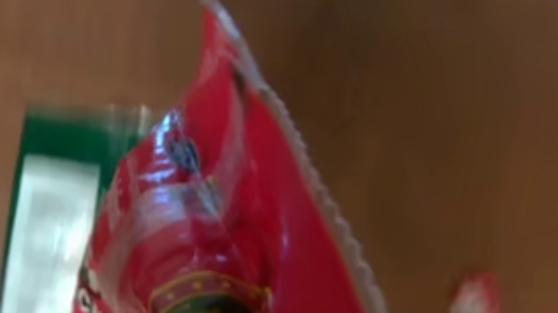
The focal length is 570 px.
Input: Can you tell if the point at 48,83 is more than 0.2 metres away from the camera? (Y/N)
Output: Y
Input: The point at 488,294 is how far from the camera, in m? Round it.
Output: Approximately 0.46 metres.
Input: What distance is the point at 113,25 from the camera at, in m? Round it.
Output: 0.39 metres from the camera.
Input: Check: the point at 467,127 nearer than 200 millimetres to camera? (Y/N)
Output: N
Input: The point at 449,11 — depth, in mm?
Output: 484 millimetres from the camera.
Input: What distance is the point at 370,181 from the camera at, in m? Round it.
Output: It's roughly 0.44 metres from the lens.
